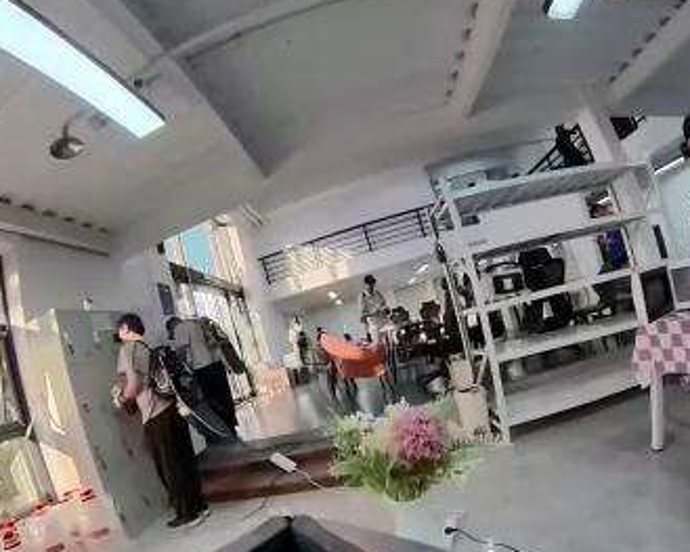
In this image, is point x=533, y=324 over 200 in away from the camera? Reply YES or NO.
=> NO
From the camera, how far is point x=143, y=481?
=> about 179.4 cm
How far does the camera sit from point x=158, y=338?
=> about 334.9 cm
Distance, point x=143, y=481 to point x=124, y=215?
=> about 260.5 cm
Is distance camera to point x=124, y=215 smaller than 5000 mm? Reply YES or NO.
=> YES
